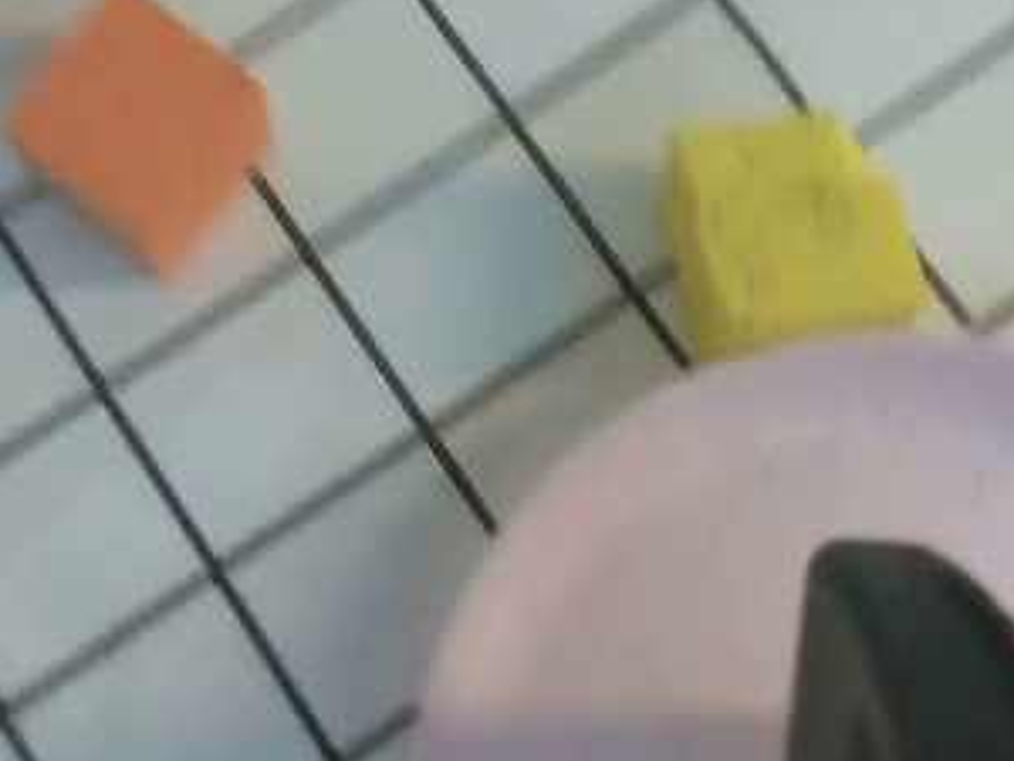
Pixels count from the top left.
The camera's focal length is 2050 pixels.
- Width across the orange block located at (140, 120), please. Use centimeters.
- approx. 4.5 cm
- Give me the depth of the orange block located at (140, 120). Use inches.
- approx. 15.7 in
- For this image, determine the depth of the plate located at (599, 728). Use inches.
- approx. 15.2 in
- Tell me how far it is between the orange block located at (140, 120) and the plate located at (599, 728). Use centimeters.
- approx. 14.4 cm
